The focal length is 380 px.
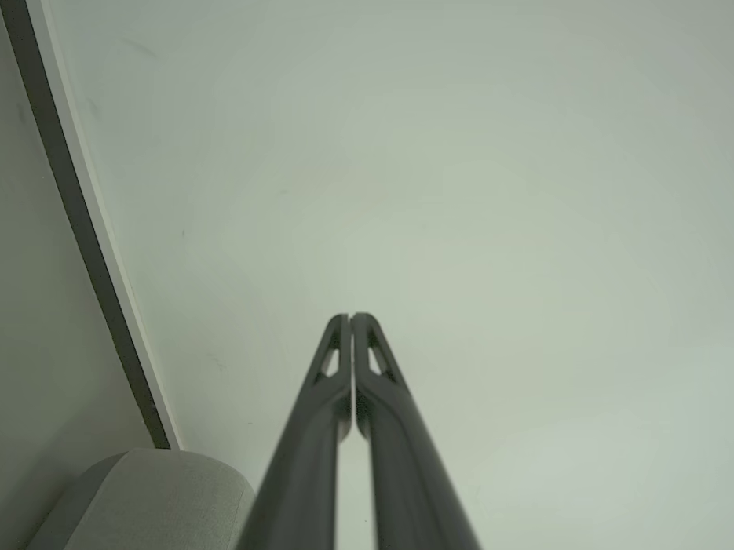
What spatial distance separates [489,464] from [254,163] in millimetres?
888

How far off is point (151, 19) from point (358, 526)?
1.23 metres

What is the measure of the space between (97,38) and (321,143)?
0.34m

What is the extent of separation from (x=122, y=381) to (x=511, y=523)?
3.643ft

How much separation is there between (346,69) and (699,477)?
1302 millimetres

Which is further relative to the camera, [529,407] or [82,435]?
[529,407]

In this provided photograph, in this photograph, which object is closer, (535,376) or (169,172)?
(169,172)

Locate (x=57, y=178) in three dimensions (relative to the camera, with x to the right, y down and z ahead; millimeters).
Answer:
(-513, -162, 597)

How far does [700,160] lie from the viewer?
0.62m

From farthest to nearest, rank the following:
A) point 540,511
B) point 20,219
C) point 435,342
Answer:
point 540,511 → point 435,342 → point 20,219

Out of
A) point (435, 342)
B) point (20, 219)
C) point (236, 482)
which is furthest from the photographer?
point (435, 342)

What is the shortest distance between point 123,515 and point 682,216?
1017mm

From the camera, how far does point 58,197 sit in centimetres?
60.7

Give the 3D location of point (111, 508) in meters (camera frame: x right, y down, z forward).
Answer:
(-0.395, 0.363, 0.535)

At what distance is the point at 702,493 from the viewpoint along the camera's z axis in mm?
1026

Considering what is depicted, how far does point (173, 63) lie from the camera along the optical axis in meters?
0.53

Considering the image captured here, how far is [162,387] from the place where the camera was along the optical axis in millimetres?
817

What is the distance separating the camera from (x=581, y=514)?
105.6cm

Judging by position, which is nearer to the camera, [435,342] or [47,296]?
[47,296]

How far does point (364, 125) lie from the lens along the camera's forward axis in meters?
0.58

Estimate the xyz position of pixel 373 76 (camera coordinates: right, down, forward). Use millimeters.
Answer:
(8, -281, 553)

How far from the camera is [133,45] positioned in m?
0.52

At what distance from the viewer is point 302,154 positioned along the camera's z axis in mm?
597
